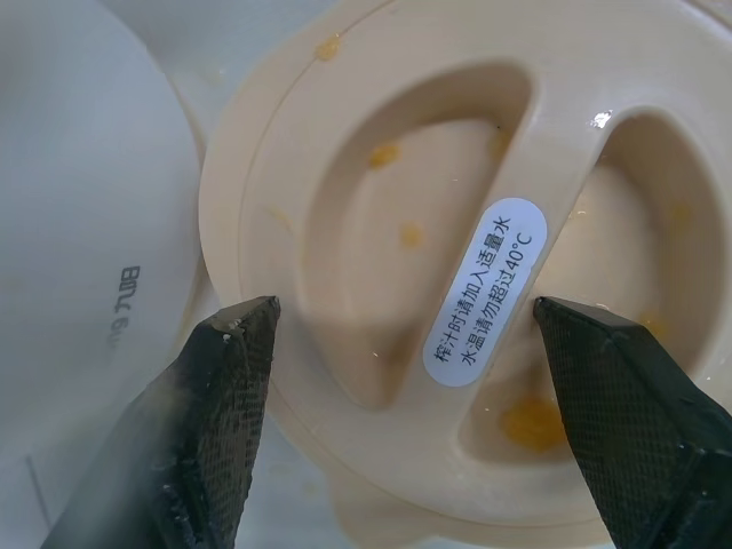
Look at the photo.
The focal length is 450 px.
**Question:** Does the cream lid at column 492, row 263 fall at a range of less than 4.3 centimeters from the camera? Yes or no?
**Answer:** no

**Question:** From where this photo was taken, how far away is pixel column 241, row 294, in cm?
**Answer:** approximately 10.8 centimeters

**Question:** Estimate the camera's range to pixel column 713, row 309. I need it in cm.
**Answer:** approximately 8.5 centimeters

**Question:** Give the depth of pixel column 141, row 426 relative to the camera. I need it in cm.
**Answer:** approximately 6.1 centimeters

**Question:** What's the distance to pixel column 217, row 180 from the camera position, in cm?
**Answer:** approximately 10.6 centimeters

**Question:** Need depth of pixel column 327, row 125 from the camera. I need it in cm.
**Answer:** approximately 9.7 centimeters

